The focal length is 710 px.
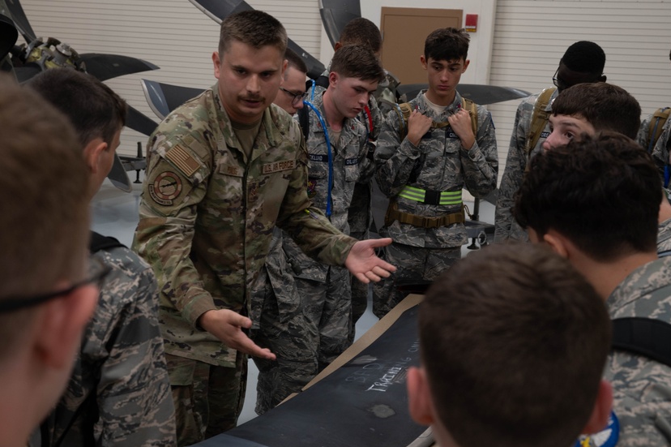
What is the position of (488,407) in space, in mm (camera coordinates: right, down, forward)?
(173, 209, 816)

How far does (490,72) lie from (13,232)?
25.3 feet

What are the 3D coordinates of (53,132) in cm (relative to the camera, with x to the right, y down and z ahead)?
(-24, -8, 60)

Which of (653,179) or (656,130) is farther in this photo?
(656,130)

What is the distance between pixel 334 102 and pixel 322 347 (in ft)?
3.82

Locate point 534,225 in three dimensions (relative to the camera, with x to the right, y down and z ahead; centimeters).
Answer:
(38, 0, 138)

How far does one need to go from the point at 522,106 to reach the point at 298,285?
1.62m

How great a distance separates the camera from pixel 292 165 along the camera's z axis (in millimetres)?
2446

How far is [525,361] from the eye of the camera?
815mm

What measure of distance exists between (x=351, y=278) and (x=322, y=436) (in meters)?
2.01

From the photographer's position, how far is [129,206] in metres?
6.97

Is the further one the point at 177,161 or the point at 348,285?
the point at 348,285

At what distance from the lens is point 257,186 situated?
2332 mm

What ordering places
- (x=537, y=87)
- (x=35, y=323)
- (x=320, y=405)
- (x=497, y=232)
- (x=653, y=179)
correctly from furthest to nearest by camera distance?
(x=537, y=87), (x=497, y=232), (x=320, y=405), (x=653, y=179), (x=35, y=323)

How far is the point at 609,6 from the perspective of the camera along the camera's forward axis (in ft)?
24.3

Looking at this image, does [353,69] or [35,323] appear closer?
[35,323]

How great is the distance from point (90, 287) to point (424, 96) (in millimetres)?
3219

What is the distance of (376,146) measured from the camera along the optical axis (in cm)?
360

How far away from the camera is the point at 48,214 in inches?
22.8

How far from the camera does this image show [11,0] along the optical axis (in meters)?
6.26

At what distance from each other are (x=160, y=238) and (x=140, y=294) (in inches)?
27.4

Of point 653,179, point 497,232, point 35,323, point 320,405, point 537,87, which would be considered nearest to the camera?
point 35,323

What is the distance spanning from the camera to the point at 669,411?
1.10m
